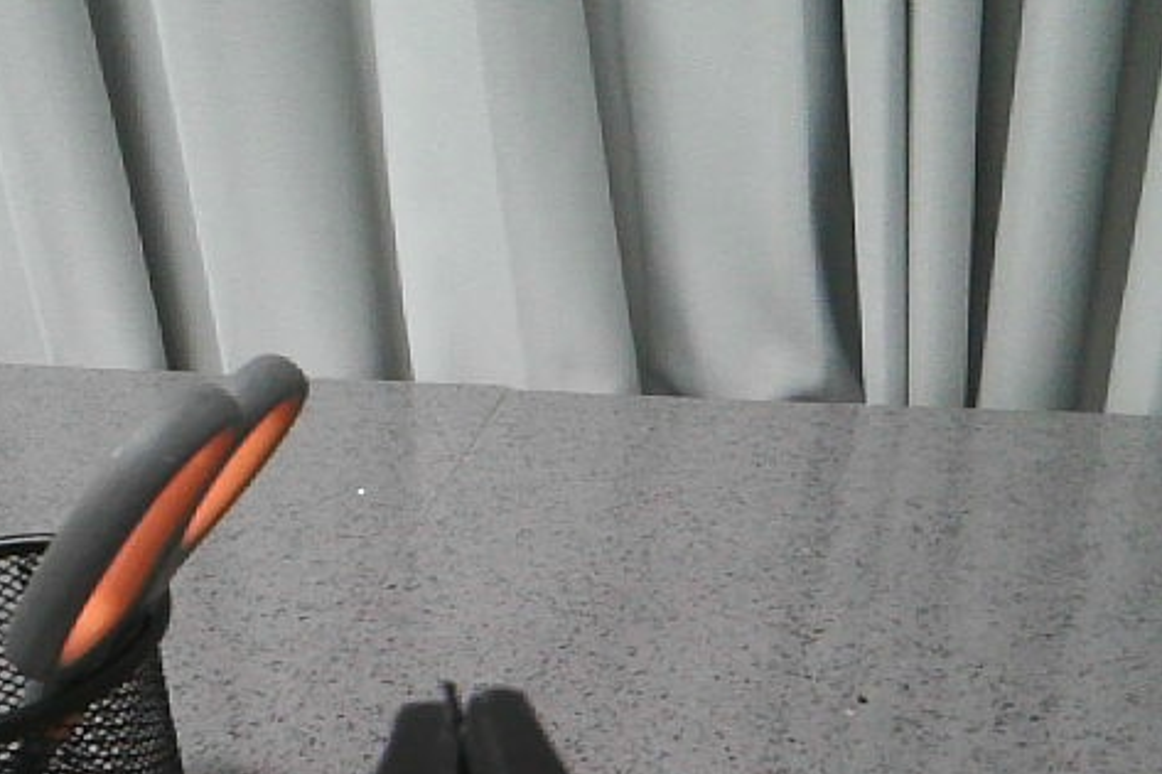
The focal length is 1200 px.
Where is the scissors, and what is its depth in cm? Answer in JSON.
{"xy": [170, 485], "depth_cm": 20.3}
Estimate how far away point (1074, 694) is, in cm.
38.0
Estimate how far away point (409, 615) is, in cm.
44.8
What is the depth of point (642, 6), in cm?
58.9
